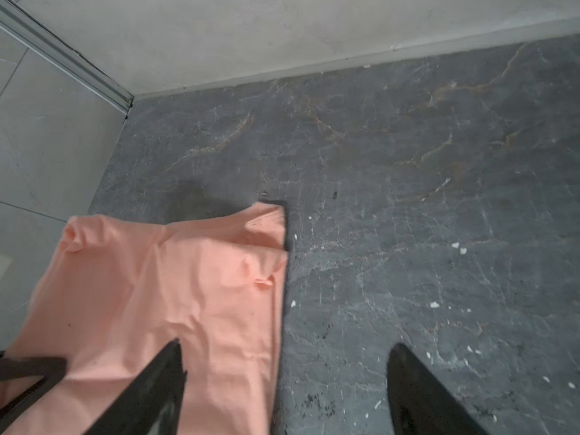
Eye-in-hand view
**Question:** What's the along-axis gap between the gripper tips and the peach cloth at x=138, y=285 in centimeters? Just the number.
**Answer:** 17.6

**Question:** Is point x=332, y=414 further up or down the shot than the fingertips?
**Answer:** down

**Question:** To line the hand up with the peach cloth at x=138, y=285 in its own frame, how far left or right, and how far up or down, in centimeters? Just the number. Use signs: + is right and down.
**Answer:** (-15.5, 14.2)

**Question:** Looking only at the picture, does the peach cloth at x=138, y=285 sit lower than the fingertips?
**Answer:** no

